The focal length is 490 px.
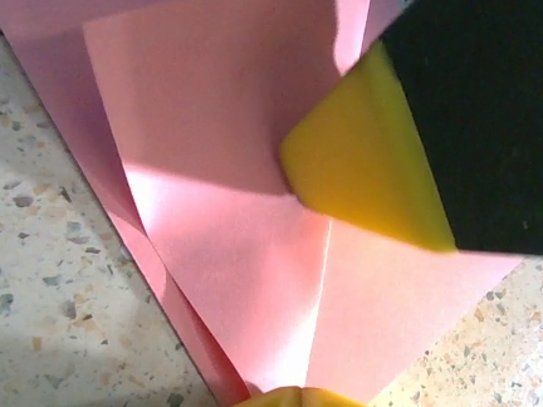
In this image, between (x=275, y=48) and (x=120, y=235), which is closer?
(x=120, y=235)

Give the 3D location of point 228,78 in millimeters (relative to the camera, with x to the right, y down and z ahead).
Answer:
(-9, -27, 109)

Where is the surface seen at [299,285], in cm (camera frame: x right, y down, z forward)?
(0.6, 1.8, 10.3)

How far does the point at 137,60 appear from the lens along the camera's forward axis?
101 mm

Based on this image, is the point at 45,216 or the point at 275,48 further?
the point at 275,48

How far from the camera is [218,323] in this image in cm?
9.4

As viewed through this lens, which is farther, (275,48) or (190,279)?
(275,48)

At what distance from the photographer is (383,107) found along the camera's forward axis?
0.074 meters

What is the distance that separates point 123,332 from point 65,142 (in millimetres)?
36

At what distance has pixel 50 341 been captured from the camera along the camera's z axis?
8.1 cm

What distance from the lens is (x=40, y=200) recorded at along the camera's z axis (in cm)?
8.7

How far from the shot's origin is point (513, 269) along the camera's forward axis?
0.429 feet

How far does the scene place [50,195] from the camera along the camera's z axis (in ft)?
0.290

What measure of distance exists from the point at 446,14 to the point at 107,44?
2.58 inches

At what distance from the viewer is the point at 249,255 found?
0.100 metres

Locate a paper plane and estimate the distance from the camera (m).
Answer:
[268,263], 0.101 m

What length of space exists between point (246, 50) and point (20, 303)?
7.0 centimetres
